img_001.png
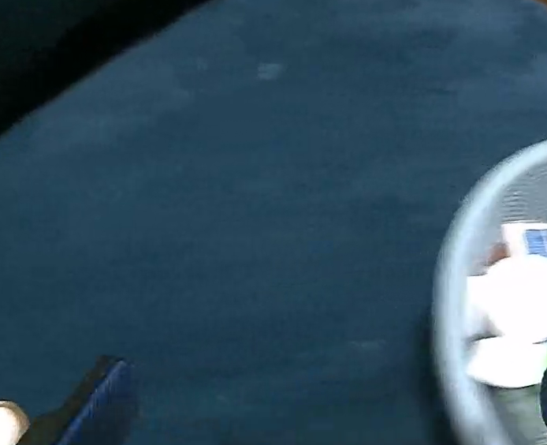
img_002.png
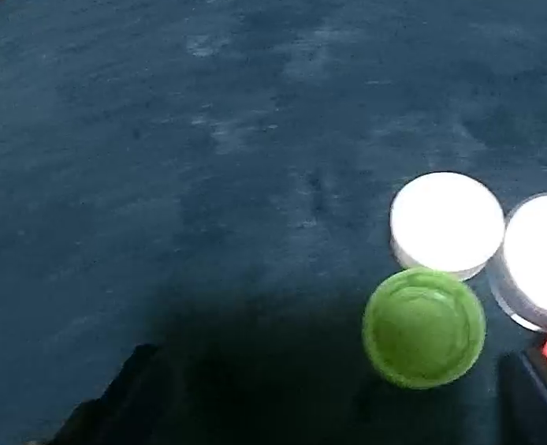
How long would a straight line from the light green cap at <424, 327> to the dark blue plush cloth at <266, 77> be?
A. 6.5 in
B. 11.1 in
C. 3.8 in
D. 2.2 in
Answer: C
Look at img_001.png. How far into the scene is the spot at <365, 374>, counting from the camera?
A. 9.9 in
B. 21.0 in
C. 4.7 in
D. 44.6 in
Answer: A
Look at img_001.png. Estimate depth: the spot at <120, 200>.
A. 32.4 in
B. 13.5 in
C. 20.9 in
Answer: B
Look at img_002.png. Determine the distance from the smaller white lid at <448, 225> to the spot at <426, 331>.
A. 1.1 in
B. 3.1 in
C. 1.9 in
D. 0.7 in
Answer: A
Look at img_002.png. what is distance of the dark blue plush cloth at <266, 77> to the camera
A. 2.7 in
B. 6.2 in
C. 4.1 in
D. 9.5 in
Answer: B
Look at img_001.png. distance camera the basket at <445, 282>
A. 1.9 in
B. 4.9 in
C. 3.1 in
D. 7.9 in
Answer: D
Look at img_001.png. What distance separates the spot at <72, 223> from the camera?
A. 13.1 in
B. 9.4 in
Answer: A
